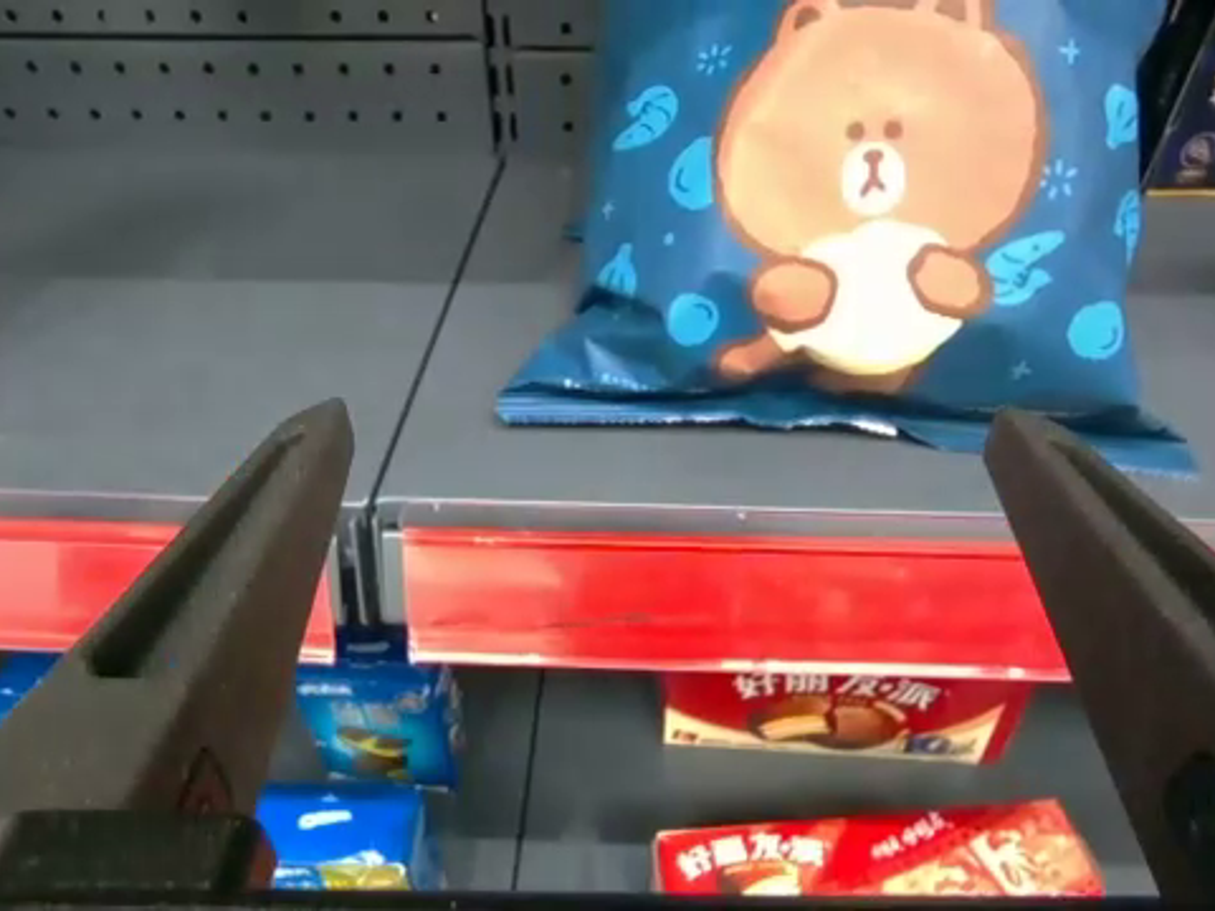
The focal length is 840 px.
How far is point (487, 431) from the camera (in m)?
0.254
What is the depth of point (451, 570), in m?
0.229
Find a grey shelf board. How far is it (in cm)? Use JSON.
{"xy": [155, 294], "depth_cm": 32.4}
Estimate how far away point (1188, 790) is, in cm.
7.9
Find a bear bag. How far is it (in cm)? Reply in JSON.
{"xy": [864, 213], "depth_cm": 21.3}
